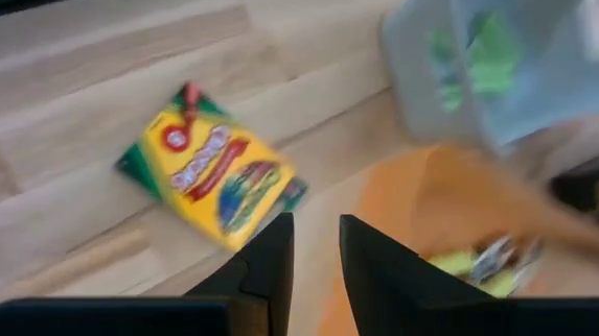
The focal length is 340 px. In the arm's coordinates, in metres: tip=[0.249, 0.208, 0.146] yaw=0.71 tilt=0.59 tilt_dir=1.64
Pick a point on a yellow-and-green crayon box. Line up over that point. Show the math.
Yellow-and-green crayon box: pixel (207, 169)
Going straight down, the gripper lands at: (232, 216)
Gap right in the picture ≈ -0.017 m
Gap up in the picture ≈ 0.031 m
Picture right, in the arm's axes = (cos(yaw), sin(yaw)) = (cos(0.71), sin(0.71)) = (0.758, 0.652)
Picture up, in the arm's axes = (-sin(yaw), cos(yaw)) = (-0.652, 0.758)
Move = gap right * picture right + gap up * picture up = -0.017 * (0.758, 0.652) + 0.031 * (-0.652, 0.758) = (-0.033, 0.012) m
New position = tip + move = (0.249, 0.208) + (-0.033, 0.012) = (0.216, 0.220) m
Length of the move = sqrt((-0.033)^2 + 0.012^2) = 0.035 m
Already lined up (within 0.02 m)? 0.035 >= 0.02, so no
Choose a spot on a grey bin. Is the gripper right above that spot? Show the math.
Grey bin: pixel (562, 90)
Going straight down, the gripper lands at: (232, 216)
Gap right in the picture ≈ 0.311 m
Gap up in the picture ≈ 0.116 m
Picture right, in the arm's axes = (cos(yaw), sin(yaw)) = (cos(0.71), sin(0.71)) = (0.758, 0.652)
Picture up, in the arm's axes = (-sin(yaw), cos(yaw)) = (-0.652, 0.758)
Move = gap right * picture right + gap up * picture up = 0.311 * (0.758, 0.652) + 0.116 * (-0.652, 0.758) = (0.160, 0.291) m
New position = tip + move = (0.249, 0.208) + (0.160, 0.291) = (0.409, 0.499) m
Length of the move = sqrt(0.160^2 + 0.291^2) = 0.332 m
Lined up (within 0.02 m)? 0.332 >= 0.02, so no
